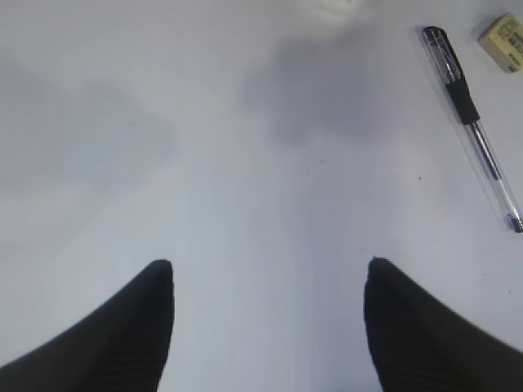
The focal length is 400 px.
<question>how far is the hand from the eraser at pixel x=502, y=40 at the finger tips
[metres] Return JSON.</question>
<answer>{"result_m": 0.238}</answer>
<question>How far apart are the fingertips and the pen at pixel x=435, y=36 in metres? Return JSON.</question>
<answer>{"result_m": 0.216}</answer>
